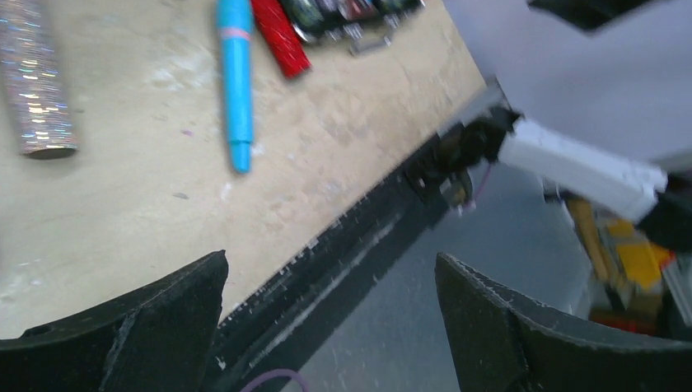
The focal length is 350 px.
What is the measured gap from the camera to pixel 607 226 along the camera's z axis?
33.90 inches

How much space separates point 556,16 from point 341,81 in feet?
1.049

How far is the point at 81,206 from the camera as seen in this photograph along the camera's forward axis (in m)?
0.348

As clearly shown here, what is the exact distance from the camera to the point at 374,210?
1.769ft

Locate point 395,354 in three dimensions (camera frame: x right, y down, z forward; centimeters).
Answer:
(7.3, 23.2, 51.3)

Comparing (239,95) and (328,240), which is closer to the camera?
(239,95)

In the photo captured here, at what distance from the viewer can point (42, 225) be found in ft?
1.079

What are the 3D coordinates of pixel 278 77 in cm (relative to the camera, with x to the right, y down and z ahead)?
(-9.4, -16.4, 49.0)

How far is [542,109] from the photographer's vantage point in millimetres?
771

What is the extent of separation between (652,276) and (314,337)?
0.946m

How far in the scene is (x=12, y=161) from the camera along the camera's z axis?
325 millimetres

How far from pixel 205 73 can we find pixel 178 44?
4.3cm

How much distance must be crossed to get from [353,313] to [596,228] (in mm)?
719

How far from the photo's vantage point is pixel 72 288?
0.333 m

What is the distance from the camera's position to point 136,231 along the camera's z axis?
369mm

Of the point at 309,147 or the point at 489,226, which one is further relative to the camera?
the point at 489,226

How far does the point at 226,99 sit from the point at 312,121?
12.7 cm

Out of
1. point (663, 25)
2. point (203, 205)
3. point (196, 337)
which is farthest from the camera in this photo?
point (663, 25)

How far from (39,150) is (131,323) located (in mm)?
336

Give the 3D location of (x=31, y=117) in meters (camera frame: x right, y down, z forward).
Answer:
(-0.287, -0.072, 0.324)

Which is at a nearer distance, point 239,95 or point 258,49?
point 239,95

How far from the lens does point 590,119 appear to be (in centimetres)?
71.9

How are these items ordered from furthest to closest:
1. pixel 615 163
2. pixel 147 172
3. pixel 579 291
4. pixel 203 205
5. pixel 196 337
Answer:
pixel 579 291, pixel 615 163, pixel 203 205, pixel 147 172, pixel 196 337
